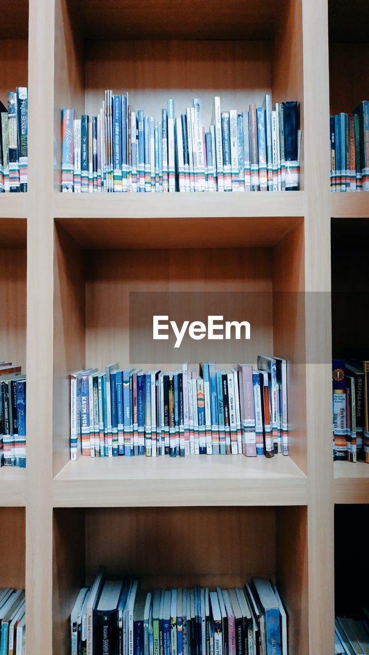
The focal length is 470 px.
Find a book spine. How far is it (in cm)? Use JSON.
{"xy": [23, 135], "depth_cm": 107.5}
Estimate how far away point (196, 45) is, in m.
1.333
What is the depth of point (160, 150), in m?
1.118
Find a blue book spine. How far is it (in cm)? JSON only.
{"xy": [124, 145], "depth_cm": 110.3}
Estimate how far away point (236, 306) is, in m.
1.333
